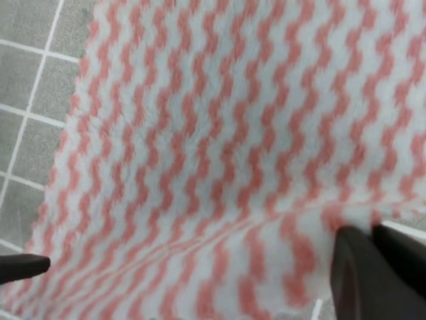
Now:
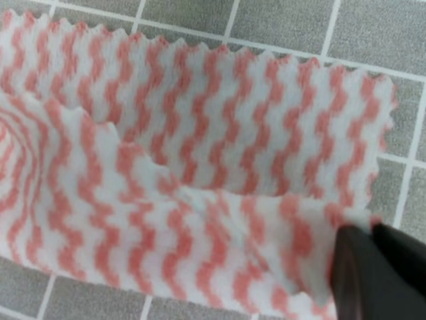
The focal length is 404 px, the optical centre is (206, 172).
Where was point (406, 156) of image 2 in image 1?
out of view
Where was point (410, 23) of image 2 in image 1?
out of view
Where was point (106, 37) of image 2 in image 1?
out of view
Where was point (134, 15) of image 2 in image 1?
out of view
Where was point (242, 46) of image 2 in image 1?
out of view
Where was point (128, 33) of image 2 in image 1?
out of view
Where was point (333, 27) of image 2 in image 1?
out of view
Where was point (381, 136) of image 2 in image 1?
out of view
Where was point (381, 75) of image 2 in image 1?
out of view
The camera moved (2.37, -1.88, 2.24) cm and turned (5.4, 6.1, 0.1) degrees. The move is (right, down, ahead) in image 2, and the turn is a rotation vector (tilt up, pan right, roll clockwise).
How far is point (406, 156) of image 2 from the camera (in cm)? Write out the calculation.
Match in image 1: out of view, so can't triangulate
Depth ~ 17.9 cm
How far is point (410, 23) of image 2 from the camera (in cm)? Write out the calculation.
Match in image 1: out of view, so can't triangulate
Depth ~ 18.8 cm
